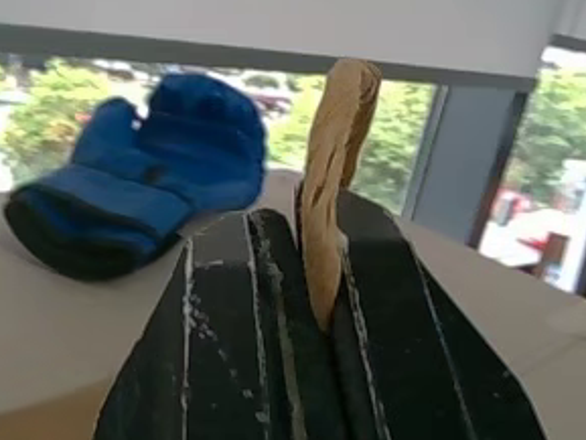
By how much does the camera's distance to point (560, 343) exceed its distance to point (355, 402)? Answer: 55.3 centimeters
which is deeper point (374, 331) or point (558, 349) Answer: point (558, 349)
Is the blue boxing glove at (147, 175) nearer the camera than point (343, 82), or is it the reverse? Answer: point (343, 82)
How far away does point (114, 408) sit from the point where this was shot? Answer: 6.3 centimeters
